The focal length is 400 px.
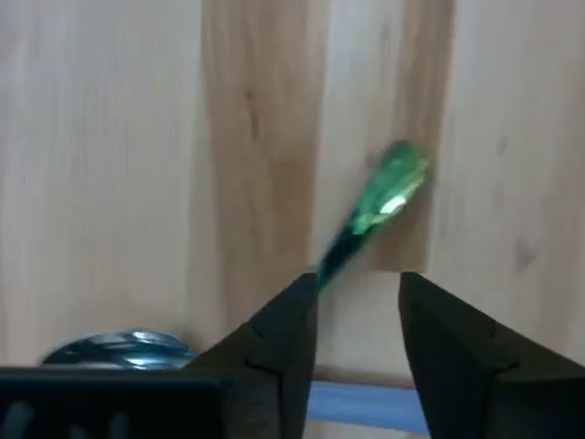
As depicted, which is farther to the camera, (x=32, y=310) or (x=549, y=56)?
(x=32, y=310)

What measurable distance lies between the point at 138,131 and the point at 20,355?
0.094 meters

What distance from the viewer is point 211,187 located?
14.2 centimetres

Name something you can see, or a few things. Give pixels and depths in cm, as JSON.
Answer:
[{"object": "green-handled spoon", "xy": [374, 217], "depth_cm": 13.5}]

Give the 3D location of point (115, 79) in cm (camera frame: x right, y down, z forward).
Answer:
(-6.0, -4.8, 14.0)

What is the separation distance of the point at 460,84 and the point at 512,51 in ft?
0.071

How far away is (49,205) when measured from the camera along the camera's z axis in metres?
0.146

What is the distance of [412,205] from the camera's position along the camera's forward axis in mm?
139

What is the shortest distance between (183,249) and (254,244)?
1.00 inches

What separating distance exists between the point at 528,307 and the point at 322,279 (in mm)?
79

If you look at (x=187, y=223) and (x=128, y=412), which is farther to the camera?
(x=187, y=223)

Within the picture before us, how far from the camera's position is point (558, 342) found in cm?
14.2

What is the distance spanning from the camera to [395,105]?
5.34 inches

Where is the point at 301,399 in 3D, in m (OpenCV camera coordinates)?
(0.002, 0.036, 0.079)

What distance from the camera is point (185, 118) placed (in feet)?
0.460

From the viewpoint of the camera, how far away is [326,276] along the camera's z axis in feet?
0.460

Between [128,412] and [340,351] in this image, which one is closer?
[128,412]

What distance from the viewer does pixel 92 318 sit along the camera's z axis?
15.0cm
